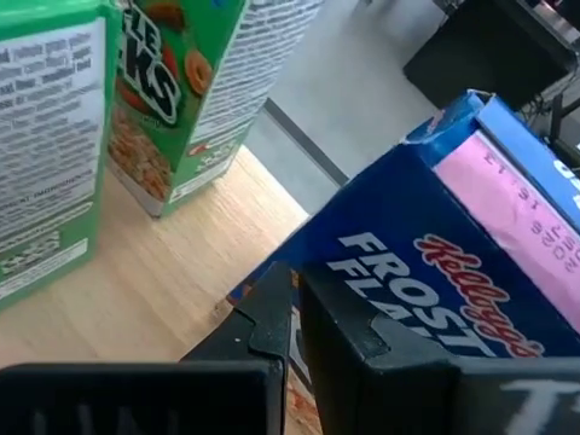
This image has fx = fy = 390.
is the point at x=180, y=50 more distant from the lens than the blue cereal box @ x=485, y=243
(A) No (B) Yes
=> B
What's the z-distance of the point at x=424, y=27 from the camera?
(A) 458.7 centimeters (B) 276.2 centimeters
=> B
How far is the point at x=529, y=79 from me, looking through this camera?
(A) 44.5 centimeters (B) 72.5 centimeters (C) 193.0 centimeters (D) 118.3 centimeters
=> C
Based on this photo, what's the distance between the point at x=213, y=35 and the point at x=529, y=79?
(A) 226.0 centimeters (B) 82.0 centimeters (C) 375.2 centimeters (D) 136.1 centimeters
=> A
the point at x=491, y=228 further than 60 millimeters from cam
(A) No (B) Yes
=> B
